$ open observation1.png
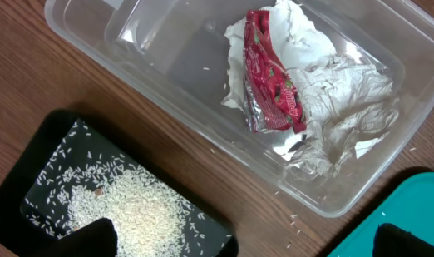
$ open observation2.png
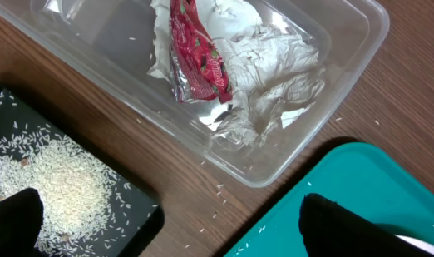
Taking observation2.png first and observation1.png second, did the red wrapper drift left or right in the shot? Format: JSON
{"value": "right"}
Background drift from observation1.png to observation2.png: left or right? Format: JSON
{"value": "left"}
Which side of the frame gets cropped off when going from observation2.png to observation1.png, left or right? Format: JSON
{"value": "right"}
